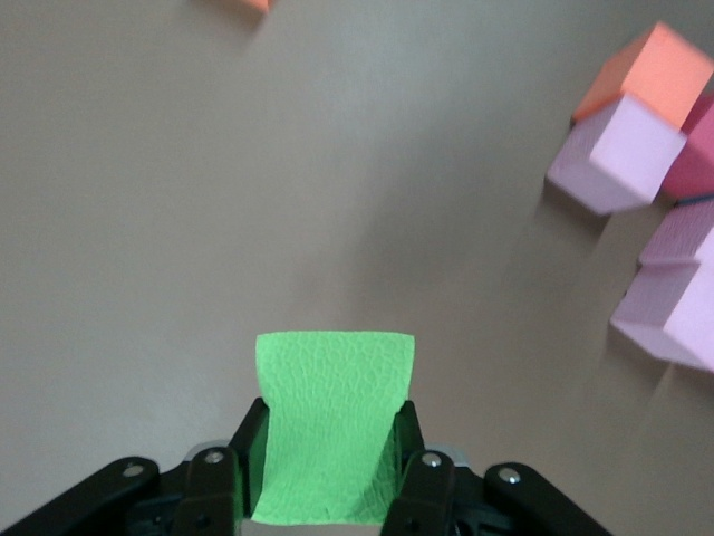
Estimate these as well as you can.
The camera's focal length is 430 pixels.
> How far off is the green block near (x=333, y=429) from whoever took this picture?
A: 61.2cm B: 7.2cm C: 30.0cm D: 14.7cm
D: 14.7cm
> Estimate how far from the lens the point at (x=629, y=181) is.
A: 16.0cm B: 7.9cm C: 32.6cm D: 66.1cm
C: 32.6cm
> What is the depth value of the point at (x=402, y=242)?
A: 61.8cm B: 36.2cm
B: 36.2cm
